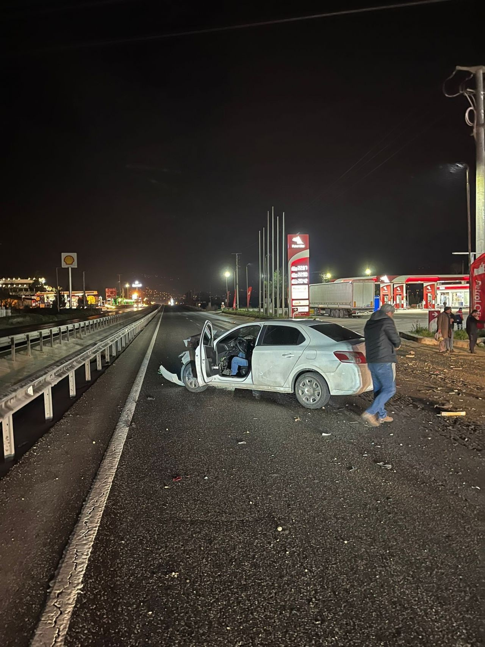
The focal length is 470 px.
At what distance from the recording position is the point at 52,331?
1712 centimetres

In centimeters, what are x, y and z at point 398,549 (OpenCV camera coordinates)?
(117, 170, 354)

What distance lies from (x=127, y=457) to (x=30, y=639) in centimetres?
313

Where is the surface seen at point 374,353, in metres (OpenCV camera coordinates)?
(1.97, 0.44, 7.01)

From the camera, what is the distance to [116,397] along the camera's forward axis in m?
9.64

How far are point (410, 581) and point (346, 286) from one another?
49.2 metres

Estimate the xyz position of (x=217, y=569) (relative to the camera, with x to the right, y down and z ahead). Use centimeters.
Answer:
(-17, 172, 330)

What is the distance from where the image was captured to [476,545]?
3.56 meters

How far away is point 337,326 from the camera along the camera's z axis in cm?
884

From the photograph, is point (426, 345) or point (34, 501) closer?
point (34, 501)

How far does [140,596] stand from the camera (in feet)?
9.85

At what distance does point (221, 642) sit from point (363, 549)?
1410mm

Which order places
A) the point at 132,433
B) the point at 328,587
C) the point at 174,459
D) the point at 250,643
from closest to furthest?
the point at 250,643, the point at 328,587, the point at 174,459, the point at 132,433

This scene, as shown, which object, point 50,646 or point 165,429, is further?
point 165,429

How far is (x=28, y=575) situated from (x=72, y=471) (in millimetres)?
2127

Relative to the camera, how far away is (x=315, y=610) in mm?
2832

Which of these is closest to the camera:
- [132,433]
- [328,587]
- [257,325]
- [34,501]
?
[328,587]

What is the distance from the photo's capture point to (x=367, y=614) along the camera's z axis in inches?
110

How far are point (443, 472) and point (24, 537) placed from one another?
164 inches

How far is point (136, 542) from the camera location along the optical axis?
369cm

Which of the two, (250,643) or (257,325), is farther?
(257,325)

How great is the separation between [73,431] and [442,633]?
18.9ft

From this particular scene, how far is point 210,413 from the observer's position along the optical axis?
8062mm
